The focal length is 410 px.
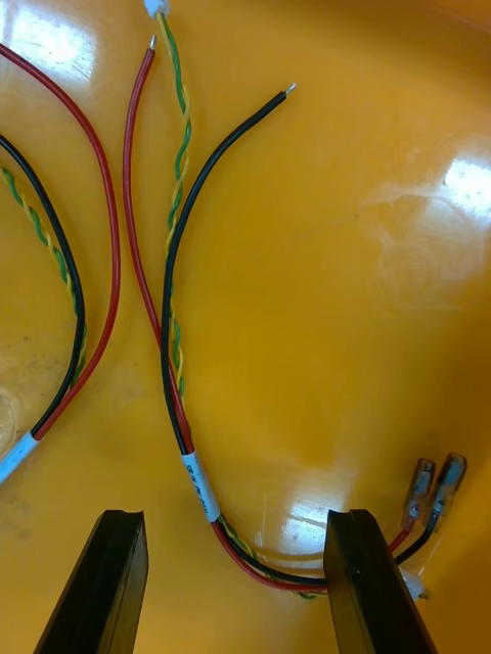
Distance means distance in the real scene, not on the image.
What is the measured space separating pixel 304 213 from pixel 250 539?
0.099 metres

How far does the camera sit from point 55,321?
0.106 metres

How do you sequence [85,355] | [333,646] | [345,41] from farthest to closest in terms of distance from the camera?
[333,646], [85,355], [345,41]

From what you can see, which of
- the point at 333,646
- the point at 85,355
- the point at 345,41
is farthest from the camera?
the point at 333,646

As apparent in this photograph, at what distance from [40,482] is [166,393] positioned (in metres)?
0.050

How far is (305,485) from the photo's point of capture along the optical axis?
12.0cm

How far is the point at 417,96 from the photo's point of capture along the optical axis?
9.1cm

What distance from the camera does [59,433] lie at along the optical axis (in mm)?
115

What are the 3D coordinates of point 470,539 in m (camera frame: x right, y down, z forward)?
(0.068, 0.062, 0.116)

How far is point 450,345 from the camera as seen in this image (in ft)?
0.352

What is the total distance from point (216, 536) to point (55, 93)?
12.8 cm

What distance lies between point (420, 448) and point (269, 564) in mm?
60

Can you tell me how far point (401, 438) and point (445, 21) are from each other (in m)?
0.102

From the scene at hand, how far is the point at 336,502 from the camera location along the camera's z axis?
12.1 cm

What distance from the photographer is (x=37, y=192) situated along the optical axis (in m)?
0.095

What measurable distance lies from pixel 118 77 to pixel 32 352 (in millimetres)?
72

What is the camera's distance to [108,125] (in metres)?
0.093

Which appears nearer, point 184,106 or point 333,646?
point 184,106

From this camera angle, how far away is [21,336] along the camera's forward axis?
0.107 meters

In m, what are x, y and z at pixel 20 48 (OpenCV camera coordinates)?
(-0.048, -0.062, 0.089)

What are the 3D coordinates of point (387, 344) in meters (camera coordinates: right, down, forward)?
(0.040, 0.005, 0.107)

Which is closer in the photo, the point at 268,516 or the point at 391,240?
the point at 391,240

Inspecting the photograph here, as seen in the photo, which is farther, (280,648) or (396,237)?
(280,648)
